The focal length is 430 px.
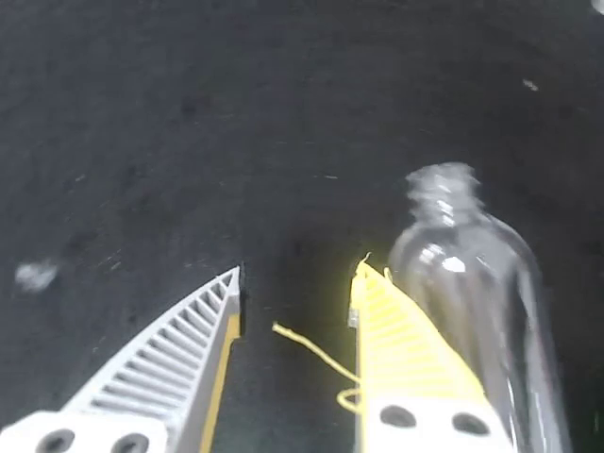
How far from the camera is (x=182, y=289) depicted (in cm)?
15.1

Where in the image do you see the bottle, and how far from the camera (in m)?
[472, 273], 0.114 m

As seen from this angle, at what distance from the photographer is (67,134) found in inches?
6.29

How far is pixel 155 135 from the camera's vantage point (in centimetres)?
15.9

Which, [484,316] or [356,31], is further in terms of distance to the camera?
[356,31]

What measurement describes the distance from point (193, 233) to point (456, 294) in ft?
0.293

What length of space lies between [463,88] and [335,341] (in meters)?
0.103

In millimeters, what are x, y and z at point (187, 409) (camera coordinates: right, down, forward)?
(-19, 35, 80)

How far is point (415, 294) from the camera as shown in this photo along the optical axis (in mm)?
119

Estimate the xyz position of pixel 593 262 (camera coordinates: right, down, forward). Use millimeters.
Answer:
(105, 14, 149)

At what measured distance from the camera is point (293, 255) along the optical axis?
0.152 m

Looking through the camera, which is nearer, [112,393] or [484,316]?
[112,393]

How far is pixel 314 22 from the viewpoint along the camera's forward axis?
0.538ft

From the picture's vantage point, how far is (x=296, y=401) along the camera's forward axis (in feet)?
0.478

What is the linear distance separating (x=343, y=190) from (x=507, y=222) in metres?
0.059

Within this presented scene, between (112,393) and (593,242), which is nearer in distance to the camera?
(112,393)

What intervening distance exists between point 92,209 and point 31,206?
0.89 inches

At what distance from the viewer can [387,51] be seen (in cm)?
16.2
